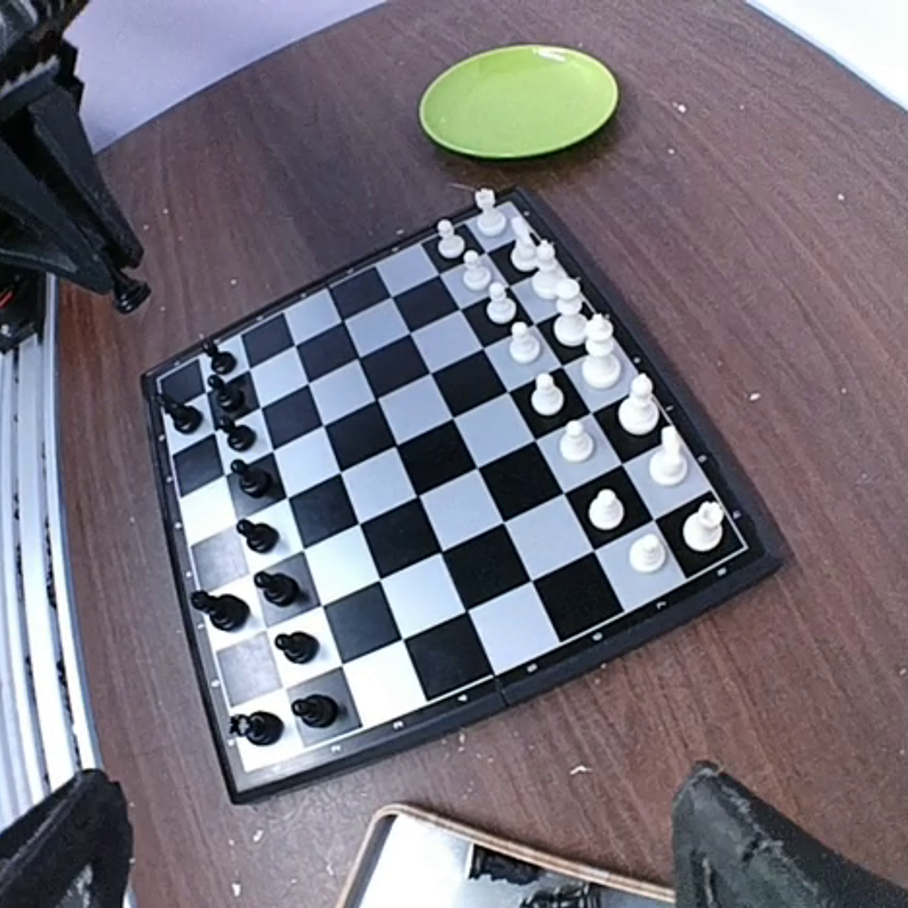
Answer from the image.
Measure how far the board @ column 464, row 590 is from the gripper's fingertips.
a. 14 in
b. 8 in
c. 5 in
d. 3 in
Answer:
b. 8 in
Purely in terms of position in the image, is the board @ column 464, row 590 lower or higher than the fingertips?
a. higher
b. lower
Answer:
a. higher
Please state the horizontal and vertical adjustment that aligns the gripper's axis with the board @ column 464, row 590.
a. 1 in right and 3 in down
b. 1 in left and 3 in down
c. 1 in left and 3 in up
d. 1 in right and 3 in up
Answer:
a. 1 in right and 3 in down
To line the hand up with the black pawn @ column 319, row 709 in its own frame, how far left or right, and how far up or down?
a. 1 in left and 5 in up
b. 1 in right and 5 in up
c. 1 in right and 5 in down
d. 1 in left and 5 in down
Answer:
d. 1 in left and 5 in down
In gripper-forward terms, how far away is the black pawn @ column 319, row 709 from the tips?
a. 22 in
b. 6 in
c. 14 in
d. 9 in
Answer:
b. 6 in
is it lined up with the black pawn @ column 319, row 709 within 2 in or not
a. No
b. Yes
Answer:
a. No
